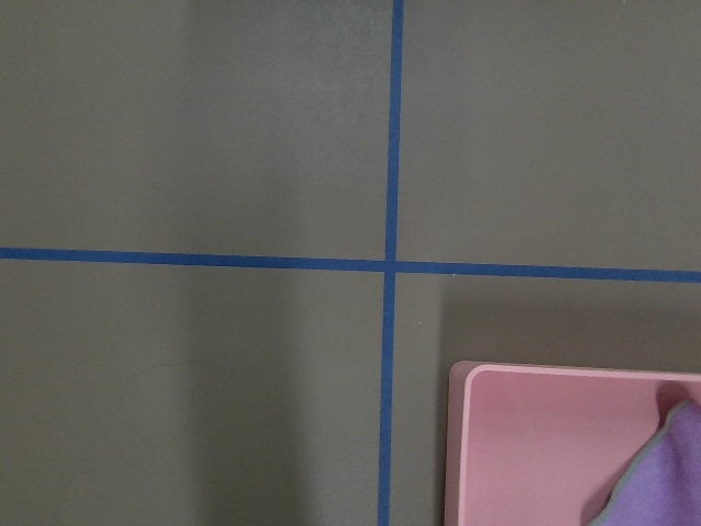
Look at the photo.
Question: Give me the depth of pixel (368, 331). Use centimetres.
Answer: Pixel (368, 331) sits about 44.8 cm away.

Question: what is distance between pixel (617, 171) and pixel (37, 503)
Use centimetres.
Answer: That's roughly 58.9 cm.

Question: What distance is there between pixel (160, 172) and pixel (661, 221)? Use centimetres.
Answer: Around 45.4 cm, point to point.

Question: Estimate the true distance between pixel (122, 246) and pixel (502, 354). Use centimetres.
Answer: My estimate is 35.1 cm.

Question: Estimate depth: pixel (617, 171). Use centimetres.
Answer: I'd say 45.9 cm.

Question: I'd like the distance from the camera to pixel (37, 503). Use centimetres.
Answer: Looks like 43.5 cm.

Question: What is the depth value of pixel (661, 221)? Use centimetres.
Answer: Pixel (661, 221) sits about 45.6 cm away.

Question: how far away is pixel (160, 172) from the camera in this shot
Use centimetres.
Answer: Looks like 45.8 cm.

